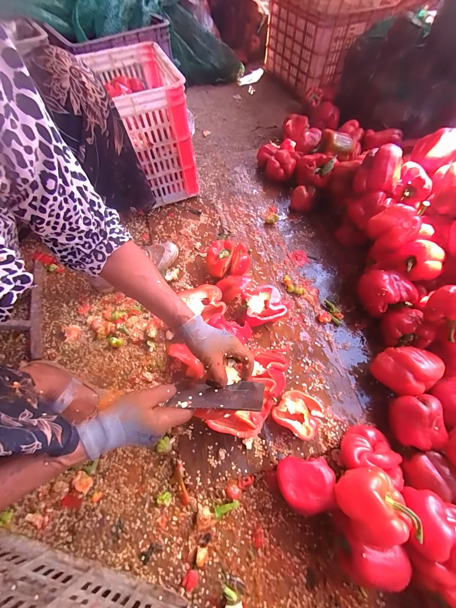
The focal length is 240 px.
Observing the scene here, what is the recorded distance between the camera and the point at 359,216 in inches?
23.97

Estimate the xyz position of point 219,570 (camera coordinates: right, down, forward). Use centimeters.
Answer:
(-1.4, 44.5, 39.7)

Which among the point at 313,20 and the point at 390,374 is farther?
the point at 313,20

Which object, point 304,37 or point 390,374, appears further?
point 304,37

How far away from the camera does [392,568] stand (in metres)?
0.33

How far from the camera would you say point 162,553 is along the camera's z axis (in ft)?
1.34

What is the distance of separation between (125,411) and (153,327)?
0.850ft

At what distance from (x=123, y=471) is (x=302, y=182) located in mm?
880

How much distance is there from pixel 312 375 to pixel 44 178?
1.786ft

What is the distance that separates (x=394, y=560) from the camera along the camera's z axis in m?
0.34

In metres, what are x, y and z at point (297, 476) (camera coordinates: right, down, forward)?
(0.115, 0.288, 0.396)

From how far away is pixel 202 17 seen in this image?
3.518ft

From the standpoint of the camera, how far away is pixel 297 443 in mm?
470

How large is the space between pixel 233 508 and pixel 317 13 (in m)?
1.55

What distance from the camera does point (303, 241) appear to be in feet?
2.34

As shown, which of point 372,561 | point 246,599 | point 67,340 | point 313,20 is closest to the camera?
point 372,561

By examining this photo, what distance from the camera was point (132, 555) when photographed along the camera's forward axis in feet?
1.34

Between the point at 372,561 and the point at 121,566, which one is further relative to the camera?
the point at 121,566

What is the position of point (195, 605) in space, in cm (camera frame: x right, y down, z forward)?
(-5.2, 47.9, 37.8)

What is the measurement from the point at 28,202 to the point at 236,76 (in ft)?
4.91

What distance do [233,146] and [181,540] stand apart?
119.1 centimetres

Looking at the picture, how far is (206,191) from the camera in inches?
31.88

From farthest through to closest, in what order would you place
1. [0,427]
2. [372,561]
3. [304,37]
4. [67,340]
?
[304,37]
[67,340]
[372,561]
[0,427]
